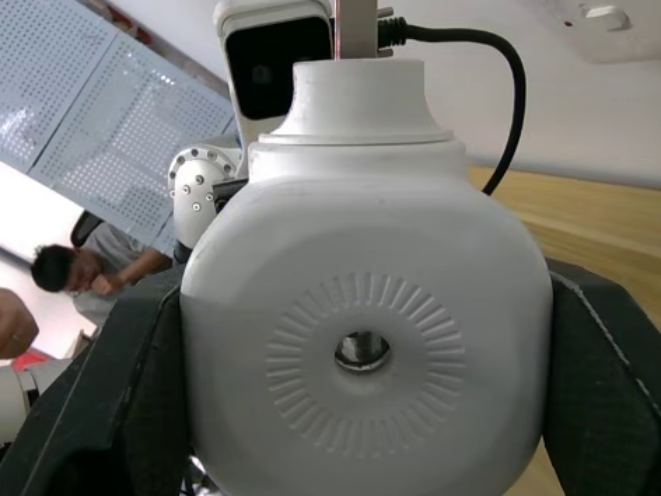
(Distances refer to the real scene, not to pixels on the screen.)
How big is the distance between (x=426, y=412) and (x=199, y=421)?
0.035 meters

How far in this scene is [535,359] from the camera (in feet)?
0.278

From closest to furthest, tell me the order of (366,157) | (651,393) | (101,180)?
(651,393)
(366,157)
(101,180)

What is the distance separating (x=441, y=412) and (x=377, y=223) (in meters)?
0.031

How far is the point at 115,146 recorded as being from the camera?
1.413 m

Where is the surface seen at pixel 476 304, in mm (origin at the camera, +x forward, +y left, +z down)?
(81, -21, 8)

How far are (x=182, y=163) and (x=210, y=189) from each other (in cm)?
2.7

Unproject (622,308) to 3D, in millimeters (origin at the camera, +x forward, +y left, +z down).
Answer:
(75, -39, 8)

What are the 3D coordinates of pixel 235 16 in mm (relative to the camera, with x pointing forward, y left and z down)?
(196, 35, -86)

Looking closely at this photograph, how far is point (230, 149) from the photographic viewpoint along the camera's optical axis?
0.316m

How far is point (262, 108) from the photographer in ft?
0.732

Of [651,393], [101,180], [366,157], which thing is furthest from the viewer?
[101,180]

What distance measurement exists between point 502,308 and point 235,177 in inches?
9.86

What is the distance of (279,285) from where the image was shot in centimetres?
8.0

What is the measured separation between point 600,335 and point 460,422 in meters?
0.025

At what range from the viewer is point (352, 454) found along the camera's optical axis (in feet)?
0.283

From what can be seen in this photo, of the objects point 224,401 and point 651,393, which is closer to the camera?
point 651,393

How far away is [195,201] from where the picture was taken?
0.327 metres

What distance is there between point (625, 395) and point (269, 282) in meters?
0.047

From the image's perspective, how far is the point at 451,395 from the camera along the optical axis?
8.5cm

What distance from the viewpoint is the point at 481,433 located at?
0.086 m

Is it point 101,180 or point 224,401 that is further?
point 101,180
